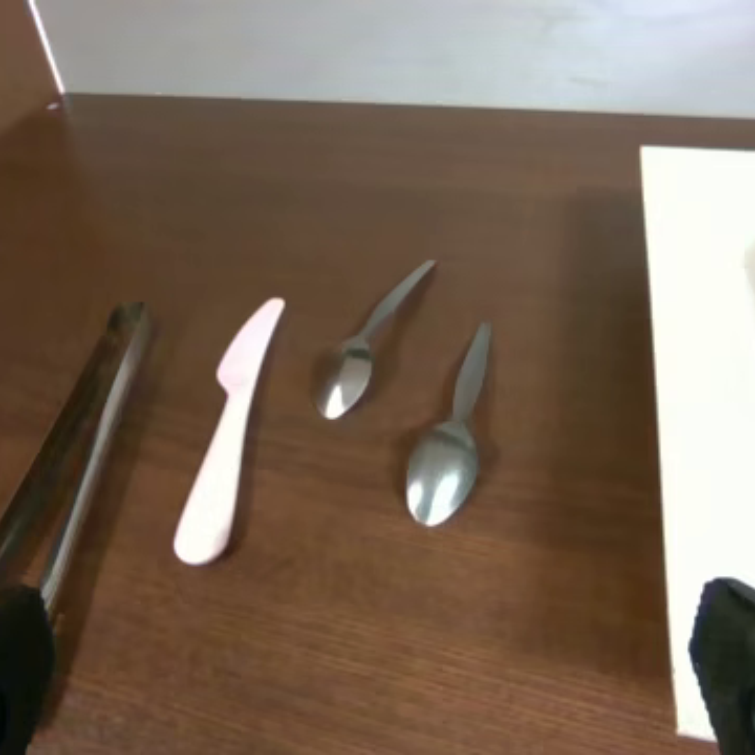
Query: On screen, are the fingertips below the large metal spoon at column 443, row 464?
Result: Yes.
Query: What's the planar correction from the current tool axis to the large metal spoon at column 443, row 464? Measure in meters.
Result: To line the gripper up with the large metal spoon at column 443, row 464 in its own frame, it should move 0.027 m right and 0.079 m down.
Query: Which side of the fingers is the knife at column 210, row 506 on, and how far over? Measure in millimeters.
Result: In the left-right direction, the knife at column 210, row 506 is displaced from the claw by 68 mm left.
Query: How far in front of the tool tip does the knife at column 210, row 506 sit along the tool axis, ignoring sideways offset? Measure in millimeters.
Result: The along-axis distance from the fingertips to the knife at column 210, row 506 works out to 157 mm.
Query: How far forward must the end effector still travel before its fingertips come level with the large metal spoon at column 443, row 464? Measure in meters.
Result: In the gripper's forward direction, the gap from the tips to the large metal spoon at column 443, row 464 measures 0.161 m.
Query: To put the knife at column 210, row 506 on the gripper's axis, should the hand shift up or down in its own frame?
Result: To aim directly at the knife at column 210, row 506, the end effector must shift, in its own frame, down.
